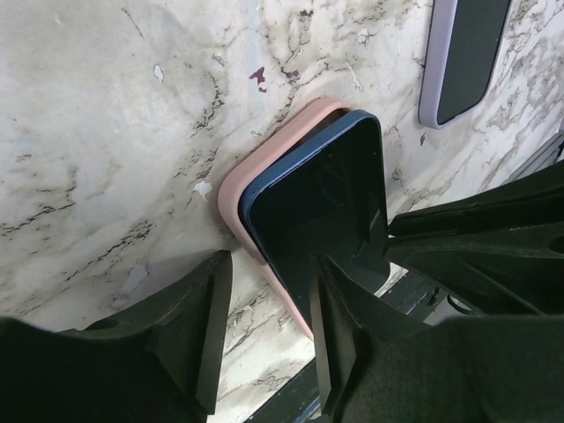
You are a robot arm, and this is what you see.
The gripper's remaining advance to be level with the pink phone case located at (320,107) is 1.8 inches.
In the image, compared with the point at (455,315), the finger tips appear higher.
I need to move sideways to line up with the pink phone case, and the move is 0.9 inches to the right.
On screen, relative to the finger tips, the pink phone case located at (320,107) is higher.
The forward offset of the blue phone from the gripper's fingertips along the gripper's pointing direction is 0.8 inches.
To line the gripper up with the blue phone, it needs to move 0.8 inches to the right.
